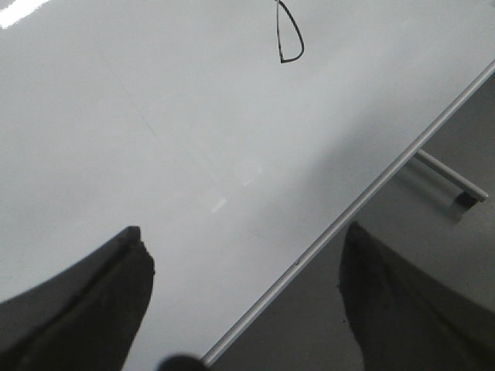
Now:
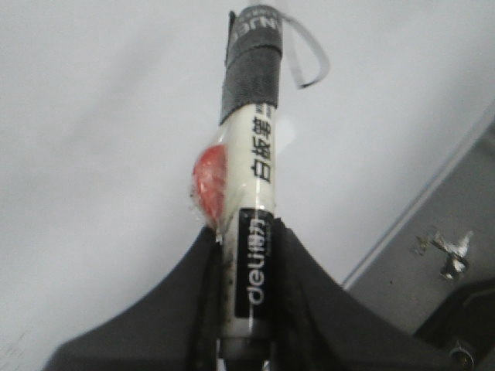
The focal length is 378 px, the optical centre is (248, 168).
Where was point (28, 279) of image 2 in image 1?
[24, 182]
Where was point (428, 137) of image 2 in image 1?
[375, 136]
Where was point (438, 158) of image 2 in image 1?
[383, 158]
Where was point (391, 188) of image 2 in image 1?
[345, 177]
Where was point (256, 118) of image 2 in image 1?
out of view
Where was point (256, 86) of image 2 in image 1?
out of view
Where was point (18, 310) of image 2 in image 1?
[8, 212]
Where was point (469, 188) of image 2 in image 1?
[416, 235]
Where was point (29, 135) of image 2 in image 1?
[54, 48]
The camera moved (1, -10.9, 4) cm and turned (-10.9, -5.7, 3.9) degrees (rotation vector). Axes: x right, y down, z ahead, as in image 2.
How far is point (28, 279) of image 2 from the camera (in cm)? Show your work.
Match in image 1: (24, 182)
Lens distortion: small
With the camera's turn undone = (24, 182) rotated by (10.9, 5.7, -3.9) degrees = (70, 124)
Shift in y = 124 - 279 = -155 px
Pixels from centre = 124 - 168 = -44 px
Depth = (focal length * move down - pixels from centre * move ahead) / shift = (378 * (-10.9) - (-44) * 4) / (-155) = (-4120.2 - (-176)) / (-155) = -3944.2 / (-155) = 25.4 cm
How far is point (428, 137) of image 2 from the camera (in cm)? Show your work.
Match in image 1: (375, 136)
Lens distortion: small
With the camera's turn undone = (375, 136) rotated by (10.9, 5.7, -3.9) degrees = (419, 48)
Shift in y = 48 - 137 = -89 px
Pixels from centre = 48 - 168 = -120 px
Depth = (focal length * move down - pixels from centre * move ahead) / shift = (378 * (-10.9) - (-120) * 4) / (-89) = (-4120.2 - (-480)) / (-89) = -3640.2 / (-89) = 40.9 cm
